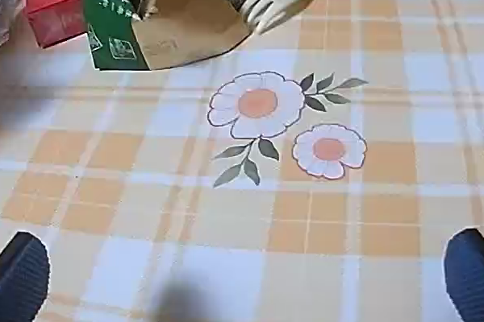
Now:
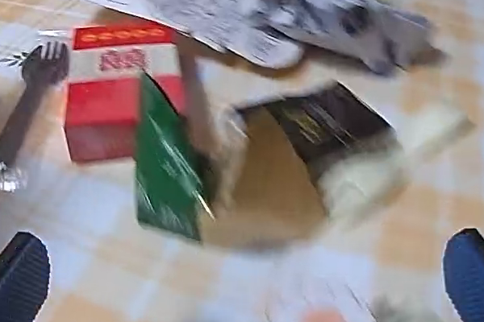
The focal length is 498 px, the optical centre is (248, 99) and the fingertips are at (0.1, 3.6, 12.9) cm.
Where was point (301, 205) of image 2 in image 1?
[225, 21]
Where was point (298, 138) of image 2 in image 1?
out of view
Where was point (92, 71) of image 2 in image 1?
out of view
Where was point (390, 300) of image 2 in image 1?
[313, 74]
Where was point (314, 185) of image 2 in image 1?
[233, 5]
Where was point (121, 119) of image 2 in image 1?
out of view
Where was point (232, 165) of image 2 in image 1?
out of view
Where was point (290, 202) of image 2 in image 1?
[215, 19]
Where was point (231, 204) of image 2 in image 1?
[158, 10]
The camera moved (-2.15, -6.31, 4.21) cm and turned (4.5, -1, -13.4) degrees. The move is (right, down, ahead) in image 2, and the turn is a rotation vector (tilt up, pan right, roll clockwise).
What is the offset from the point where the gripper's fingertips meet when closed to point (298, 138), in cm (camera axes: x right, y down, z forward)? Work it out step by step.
In image 1: out of view, so can't triangulate
Depth ~ 21.7 cm
Right of the camera = (x - centre x) * depth / focal length = (298 - 248) * 21.7 / 498 = 2.2 cm
Down from the camera = (y - centre y) * depth / focal length = (138 - 99) * 21.7 / 498 = 1.7 cm
From the fingertips = (right, down, depth) - fingertips = (2.2, 1.7, 21.7) - (0.1, 3.6, 12.9) = (2.1, -1.9, 8.8) cm
Is that point where the fingertips would close? no
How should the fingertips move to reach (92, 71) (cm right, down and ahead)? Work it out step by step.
In image 1: out of view, so can't triangulate
Depth ~ 23.8 cm
Right of the camera ~ -7.8 cm
Down from the camera ~ -1.4 cm
From the fingertips = (right, down, depth) - fingertips = (-7.8, -1.4, 23.8) - (0.1, 3.6, 12.9) = (-7.9, -5.0, 10.9) cm
Is that point where the fingertips would close? no
